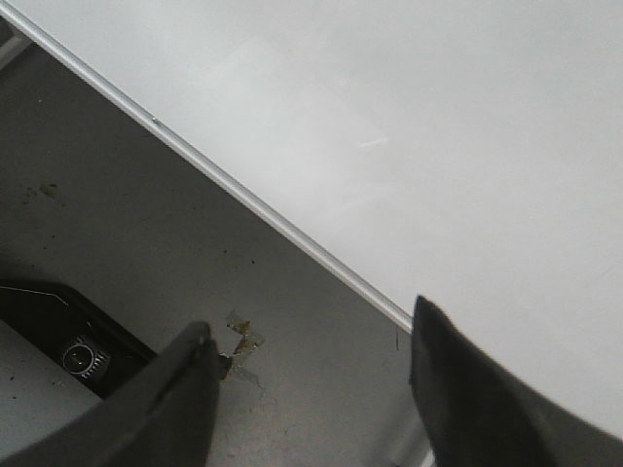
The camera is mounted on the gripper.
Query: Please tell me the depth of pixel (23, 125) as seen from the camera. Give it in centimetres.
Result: 108.0 cm
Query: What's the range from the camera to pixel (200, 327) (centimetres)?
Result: 11.3 cm
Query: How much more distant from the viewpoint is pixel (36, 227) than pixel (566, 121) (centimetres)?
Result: 74.6 cm
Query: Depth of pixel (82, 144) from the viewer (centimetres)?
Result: 109.3 cm
